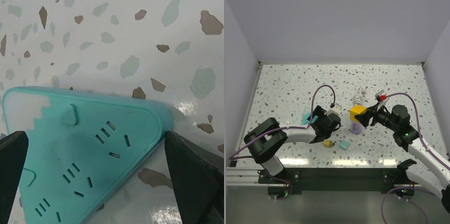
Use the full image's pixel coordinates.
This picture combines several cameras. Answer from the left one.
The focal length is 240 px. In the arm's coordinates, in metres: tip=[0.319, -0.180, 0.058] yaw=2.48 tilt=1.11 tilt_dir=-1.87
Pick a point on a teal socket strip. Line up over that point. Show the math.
Teal socket strip: pixel (92, 150)
Spot straight below the gripper: (100, 136)
Error right in the picture ≈ -0.007 m
Error up in the picture ≈ -0.009 m
Picture right, in the arm's axes = (cos(yaw), sin(yaw)) = (cos(2.48), sin(2.48)) = (-0.789, 0.614)
Picture up, in the arm's axes = (-sin(yaw), cos(yaw)) = (-0.614, -0.789)
Move = error right · picture right + error up · picture up = -0.007 · (-0.789, 0.614) + (-0.009) · (-0.614, -0.789) = (0.011, 0.003) m
New position = tip + move = (0.319, -0.180) + (0.011, 0.003) = (0.330, -0.177) m
Distance to move = √(0.011² + 0.003²) = 0.011 m
Already lined up (within 0.02 m)? 0.011 < 0.02, so yes
